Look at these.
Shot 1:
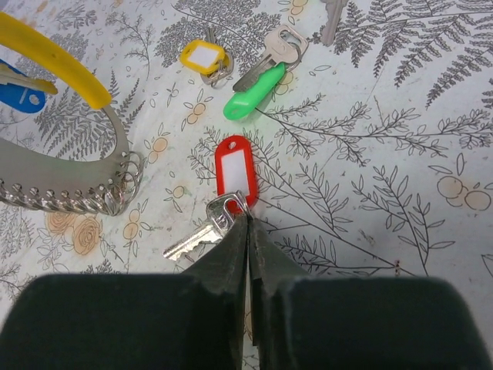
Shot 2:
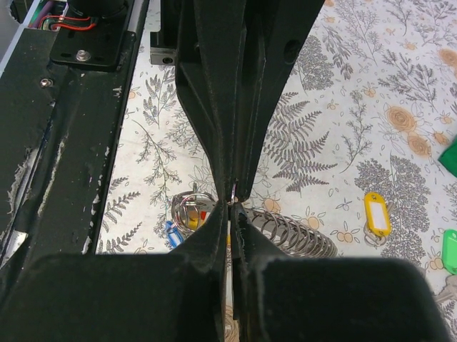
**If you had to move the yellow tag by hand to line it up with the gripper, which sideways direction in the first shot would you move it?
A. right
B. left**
A. right

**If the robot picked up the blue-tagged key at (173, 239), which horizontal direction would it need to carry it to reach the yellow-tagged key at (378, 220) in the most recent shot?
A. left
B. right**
B. right

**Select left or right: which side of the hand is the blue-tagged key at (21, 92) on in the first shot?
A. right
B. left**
B. left

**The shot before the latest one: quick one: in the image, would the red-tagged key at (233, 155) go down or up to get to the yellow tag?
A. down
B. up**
B. up

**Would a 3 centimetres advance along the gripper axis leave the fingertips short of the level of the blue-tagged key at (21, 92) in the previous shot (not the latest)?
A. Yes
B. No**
A. Yes

